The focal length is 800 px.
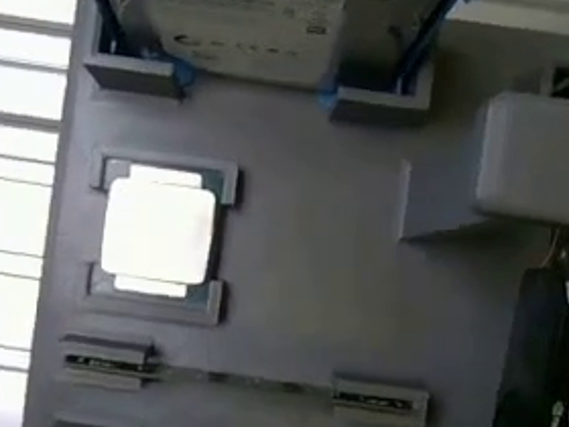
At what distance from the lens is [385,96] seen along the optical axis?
29.8cm

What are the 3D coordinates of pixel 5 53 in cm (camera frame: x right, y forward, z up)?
(-11.8, 33.9, 6.7)

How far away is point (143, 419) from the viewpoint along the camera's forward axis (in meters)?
0.321

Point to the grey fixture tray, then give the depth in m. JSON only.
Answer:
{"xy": [293, 303], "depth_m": 0.327}

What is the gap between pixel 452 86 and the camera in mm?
338

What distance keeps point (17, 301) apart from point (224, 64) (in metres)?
0.130

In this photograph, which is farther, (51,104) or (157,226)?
(51,104)

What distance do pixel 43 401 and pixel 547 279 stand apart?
20.2 centimetres

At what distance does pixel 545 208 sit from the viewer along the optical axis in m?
0.195

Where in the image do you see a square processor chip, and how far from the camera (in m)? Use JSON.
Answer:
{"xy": [161, 230], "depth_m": 0.313}

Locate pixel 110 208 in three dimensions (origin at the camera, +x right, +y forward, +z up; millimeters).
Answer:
(-68, 313, 2)

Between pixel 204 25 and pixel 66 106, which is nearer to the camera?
pixel 204 25

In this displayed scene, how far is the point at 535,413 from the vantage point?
0.260m

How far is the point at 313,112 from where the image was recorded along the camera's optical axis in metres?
0.334

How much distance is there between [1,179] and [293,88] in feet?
0.419

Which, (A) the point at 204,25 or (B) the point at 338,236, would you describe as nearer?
(A) the point at 204,25

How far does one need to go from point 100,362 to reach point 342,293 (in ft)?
0.332

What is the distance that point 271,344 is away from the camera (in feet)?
1.067

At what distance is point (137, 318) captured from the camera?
323 millimetres
